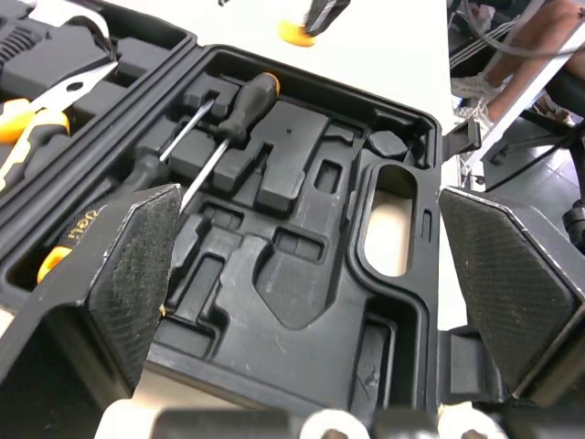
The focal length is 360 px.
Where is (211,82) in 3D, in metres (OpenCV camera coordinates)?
(-0.057, -0.095, 0.253)

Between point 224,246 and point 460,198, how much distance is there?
12.9cm

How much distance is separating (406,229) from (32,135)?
0.22m

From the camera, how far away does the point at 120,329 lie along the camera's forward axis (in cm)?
6.5

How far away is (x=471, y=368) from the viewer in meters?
0.14

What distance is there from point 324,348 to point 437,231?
0.306 ft

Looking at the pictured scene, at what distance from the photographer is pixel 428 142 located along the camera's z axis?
0.825ft

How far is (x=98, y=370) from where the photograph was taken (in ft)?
0.21

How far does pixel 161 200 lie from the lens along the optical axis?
87 mm

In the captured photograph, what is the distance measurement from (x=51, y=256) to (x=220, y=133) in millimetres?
109

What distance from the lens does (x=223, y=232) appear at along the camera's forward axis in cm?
19.7

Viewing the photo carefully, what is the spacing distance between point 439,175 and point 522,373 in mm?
178

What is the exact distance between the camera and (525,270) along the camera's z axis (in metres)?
0.07

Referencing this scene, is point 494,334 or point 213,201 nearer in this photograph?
point 494,334

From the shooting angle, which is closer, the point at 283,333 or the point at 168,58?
the point at 283,333

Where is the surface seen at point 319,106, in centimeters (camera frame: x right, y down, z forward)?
(2.1, -8.6, 27.9)

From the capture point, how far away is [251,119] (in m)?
0.23

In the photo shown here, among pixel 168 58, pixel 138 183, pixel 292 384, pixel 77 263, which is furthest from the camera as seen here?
pixel 168 58

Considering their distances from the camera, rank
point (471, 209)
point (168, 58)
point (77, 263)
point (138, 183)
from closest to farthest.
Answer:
point (77, 263), point (471, 209), point (138, 183), point (168, 58)

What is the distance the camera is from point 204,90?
9.69 inches

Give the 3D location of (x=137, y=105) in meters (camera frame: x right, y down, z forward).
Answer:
(-0.094, -0.068, 0.218)

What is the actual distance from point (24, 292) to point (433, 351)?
175 mm
